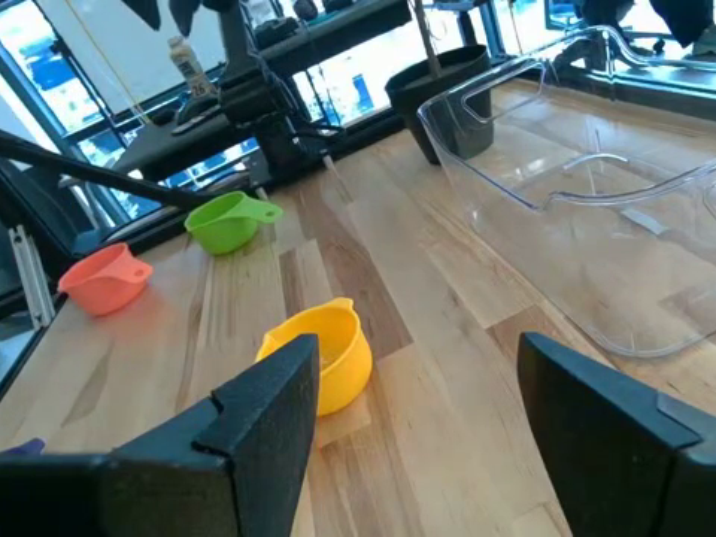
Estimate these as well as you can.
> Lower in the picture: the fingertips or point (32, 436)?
In the picture, point (32, 436) appears lower than the fingertips.
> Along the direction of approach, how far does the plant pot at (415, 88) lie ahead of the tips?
Around 438mm to go.
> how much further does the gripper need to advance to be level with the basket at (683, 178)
I'd say 90mm.
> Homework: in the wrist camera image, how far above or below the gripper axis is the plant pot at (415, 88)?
Estimate: 57mm up.
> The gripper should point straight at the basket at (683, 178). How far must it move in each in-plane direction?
The move is 107mm to the right and 24mm up.
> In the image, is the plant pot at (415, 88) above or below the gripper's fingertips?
In the image, the plant pot at (415, 88) is above the gripper's fingertips.
